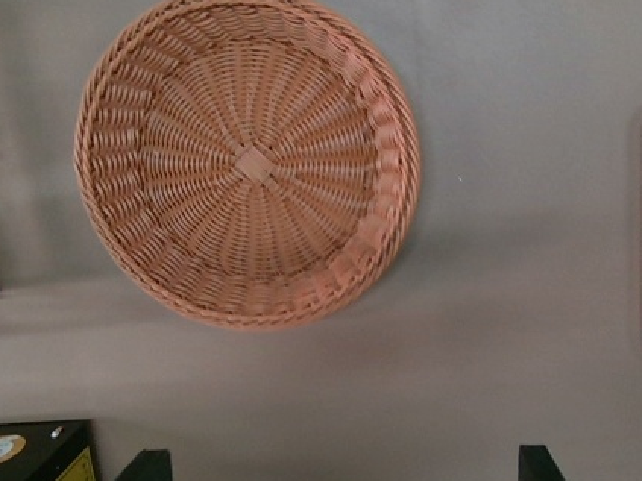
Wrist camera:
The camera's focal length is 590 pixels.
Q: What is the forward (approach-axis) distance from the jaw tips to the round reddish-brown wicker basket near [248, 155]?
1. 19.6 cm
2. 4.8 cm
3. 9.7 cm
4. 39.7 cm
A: 4. 39.7 cm
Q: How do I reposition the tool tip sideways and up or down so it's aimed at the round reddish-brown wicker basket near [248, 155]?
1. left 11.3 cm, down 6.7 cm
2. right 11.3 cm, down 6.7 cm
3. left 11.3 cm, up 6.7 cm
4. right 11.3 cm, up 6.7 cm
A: 3. left 11.3 cm, up 6.7 cm
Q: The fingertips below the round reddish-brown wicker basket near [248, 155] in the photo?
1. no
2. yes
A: 2. yes
